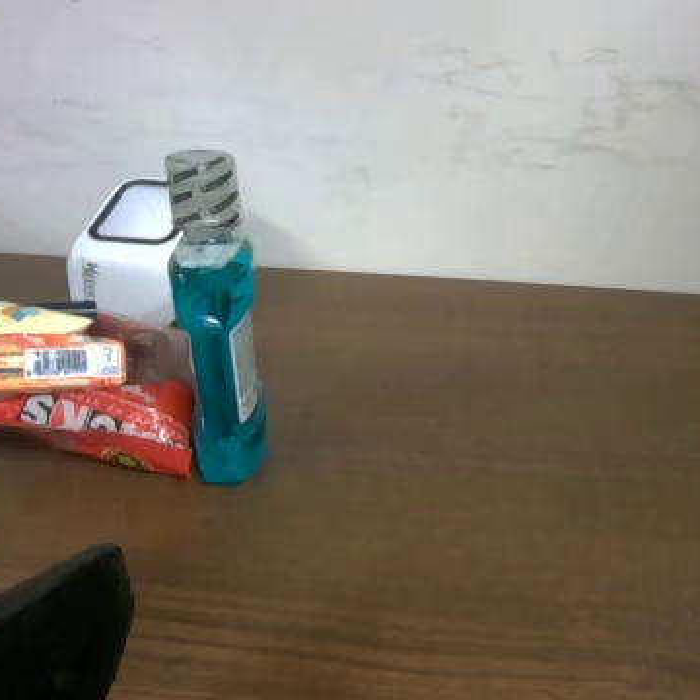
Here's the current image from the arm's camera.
(1) When the red snack bag seen at (121, 424) is dragged toward the photo's centre, which side of it leads, left or right?
A: left
B: right
Solution: B: right
(2) After the wrist spins the camera 180 degrees about its viewing axis, where does the red snack bag seen at (121, 424) appear, right or left?
A: left
B: right
Solution: B: right
